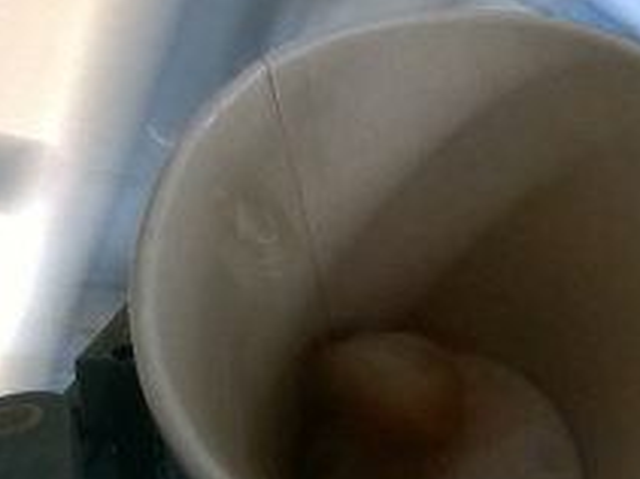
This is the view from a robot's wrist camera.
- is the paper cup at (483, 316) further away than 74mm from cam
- Yes
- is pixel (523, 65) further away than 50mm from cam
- Yes
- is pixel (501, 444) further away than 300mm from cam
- No
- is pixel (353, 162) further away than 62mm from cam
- Yes
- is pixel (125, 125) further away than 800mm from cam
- No
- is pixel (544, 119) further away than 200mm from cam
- No
